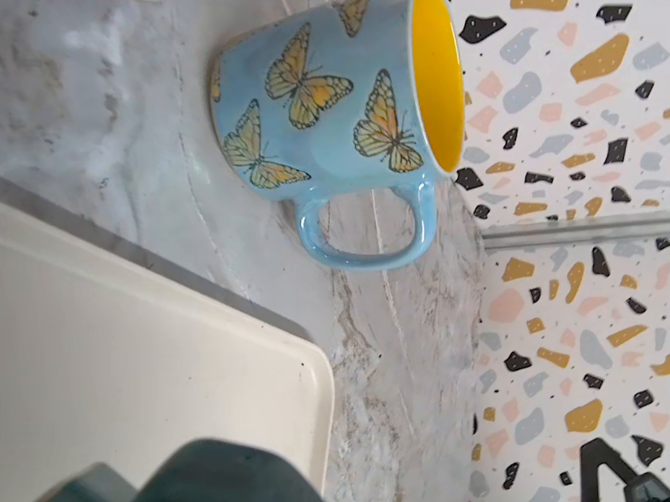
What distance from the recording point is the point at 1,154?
18.6cm

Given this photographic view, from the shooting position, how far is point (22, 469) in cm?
17.4

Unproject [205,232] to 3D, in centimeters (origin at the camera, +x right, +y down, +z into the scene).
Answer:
(-6.6, -0.7, 26.5)

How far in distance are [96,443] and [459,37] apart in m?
0.464

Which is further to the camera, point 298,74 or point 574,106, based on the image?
point 574,106

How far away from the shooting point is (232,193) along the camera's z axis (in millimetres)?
287

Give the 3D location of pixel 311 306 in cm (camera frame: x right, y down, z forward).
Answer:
(-1.5, 3.9, 34.4)

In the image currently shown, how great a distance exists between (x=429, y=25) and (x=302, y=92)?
3.15 inches

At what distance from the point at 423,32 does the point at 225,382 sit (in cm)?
20.2

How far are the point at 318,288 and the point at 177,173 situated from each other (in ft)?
0.436

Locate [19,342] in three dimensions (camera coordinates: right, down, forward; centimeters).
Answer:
(-10.9, 3.1, 17.8)

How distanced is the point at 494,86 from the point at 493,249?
35.4cm

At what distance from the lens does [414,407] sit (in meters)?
0.494

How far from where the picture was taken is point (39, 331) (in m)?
0.185

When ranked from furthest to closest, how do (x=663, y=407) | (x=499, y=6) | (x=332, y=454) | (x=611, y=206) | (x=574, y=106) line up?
(x=611, y=206) → (x=663, y=407) → (x=574, y=106) → (x=499, y=6) → (x=332, y=454)

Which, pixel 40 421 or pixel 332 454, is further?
pixel 332 454

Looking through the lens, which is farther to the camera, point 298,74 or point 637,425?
point 637,425

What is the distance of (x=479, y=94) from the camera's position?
1.863 ft

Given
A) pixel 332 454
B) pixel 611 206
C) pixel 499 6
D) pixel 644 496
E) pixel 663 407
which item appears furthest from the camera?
pixel 611 206

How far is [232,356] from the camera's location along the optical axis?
0.875 feet

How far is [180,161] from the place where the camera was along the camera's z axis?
0.255 metres

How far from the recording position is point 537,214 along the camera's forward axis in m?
0.783

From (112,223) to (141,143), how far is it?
3.9 cm
